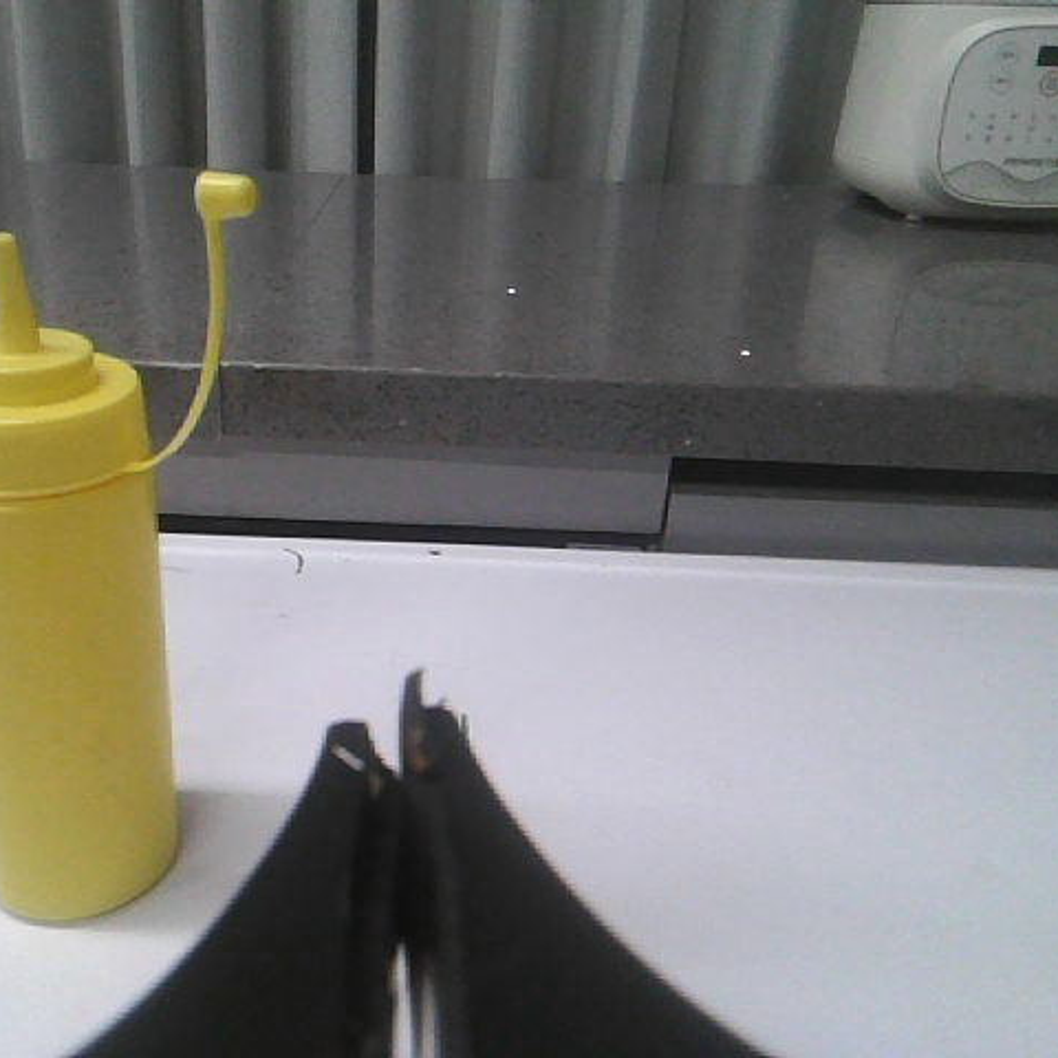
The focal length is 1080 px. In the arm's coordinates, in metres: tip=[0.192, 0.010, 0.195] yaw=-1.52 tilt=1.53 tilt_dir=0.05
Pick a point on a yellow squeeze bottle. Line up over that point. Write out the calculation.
Yellow squeeze bottle: at (40, 640)
Where the gripper would land: below the image
Offset right in the image ≈ -0.095 m
Offset up in the image ≈ 0.156 m
Image right, in the arm's axes = (cos(yaw), sin(yaw)) = (cos(-1.52), sin(-1.52)) = (0.051, -0.999)
Image up, in the arm's axes = (-sin(yaw), cos(yaw)) = (0.999, 0.051)
Move = offset right × image right + offset up × image up = -0.095 × (0.051, -0.999) + 0.156 × (0.999, 0.051) = (0.151, 0.103) m
New position = tip + move = (0.192, 0.010) + (0.151, 0.103) = (0.343, 0.113) m
Length of the move = √(0.151² + 0.103²) = 0.183 m
Already lined up (within 0.02 m)? 0.183 ≥ 0.02, so no
